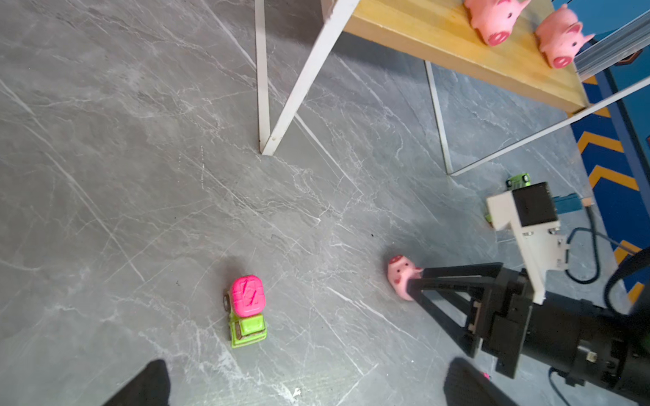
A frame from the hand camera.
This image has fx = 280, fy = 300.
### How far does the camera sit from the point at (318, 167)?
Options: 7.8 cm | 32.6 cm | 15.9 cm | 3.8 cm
32.6 cm

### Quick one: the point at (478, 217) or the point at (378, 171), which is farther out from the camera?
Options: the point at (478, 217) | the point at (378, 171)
the point at (478, 217)

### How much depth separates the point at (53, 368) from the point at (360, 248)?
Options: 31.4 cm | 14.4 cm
14.4 cm

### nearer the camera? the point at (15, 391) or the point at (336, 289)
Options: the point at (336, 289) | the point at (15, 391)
the point at (15, 391)

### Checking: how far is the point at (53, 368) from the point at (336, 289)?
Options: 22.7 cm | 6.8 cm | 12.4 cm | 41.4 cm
22.7 cm

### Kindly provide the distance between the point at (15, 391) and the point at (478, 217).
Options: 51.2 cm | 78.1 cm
51.2 cm

